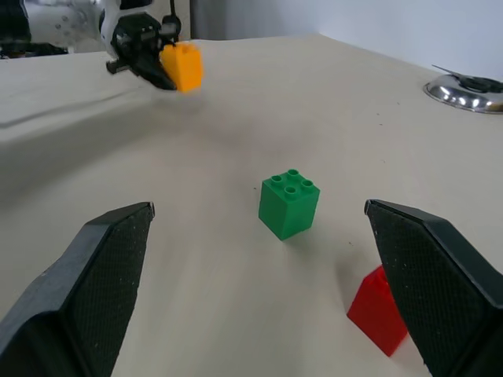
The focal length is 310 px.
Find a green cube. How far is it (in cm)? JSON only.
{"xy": [288, 195], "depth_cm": 21.9}
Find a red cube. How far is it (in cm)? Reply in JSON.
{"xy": [369, 313], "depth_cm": 17.1}
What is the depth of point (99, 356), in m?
0.064
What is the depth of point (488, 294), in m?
0.056
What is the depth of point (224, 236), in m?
0.245
